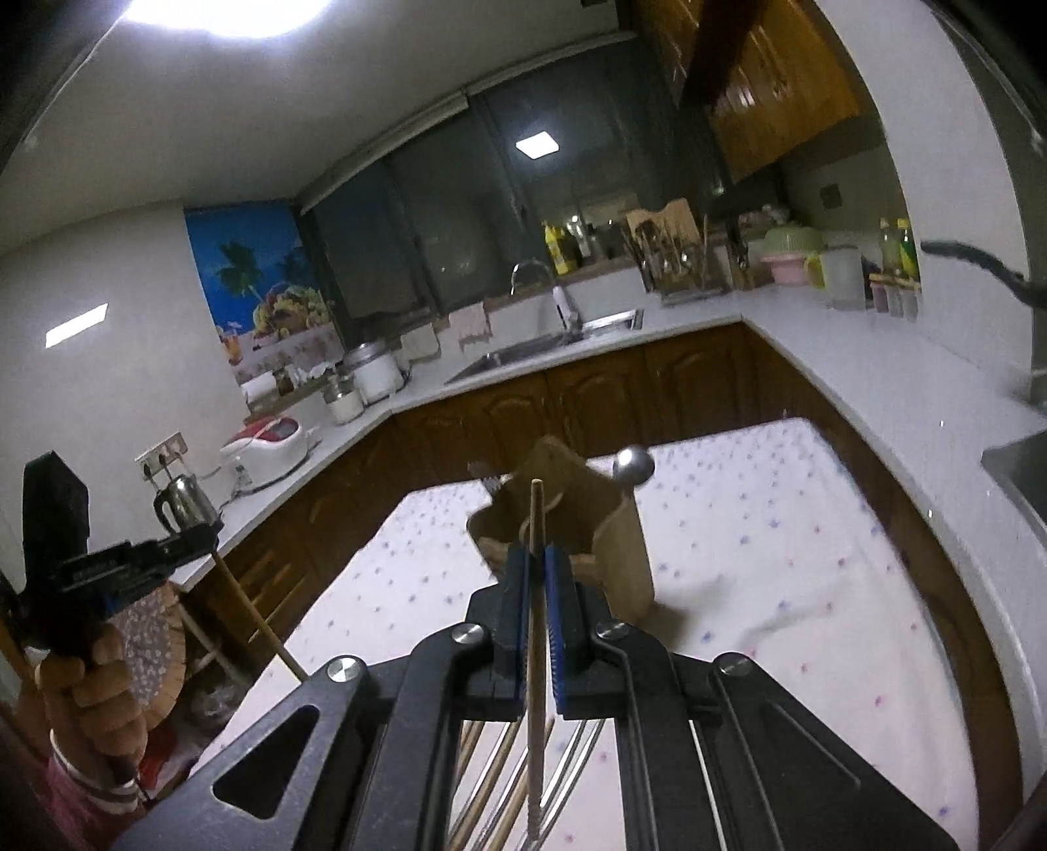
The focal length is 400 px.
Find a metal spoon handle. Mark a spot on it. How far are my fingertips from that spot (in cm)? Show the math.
Where the fingertips would meet: pixel (535, 560), depth ~ 12.9 cm
Metal spoon handle: pixel (633, 463), depth ~ 31.8 cm
Ahead = object depth - fingertip depth = 31.8 - 12.9 = 18.9 cm
Right of the fingertips ~ 8.0 cm
Down from the fingertips ~ -2.5 cm
Straight-line distance = sqrt(ahead**2 + right**2 + down**2) = sqrt(18.9**2 + 8.0**2 + (-2.5)**2) = 20.7 cm
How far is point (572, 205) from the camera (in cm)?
170.0
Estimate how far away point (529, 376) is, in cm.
142.1
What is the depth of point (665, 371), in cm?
127.7
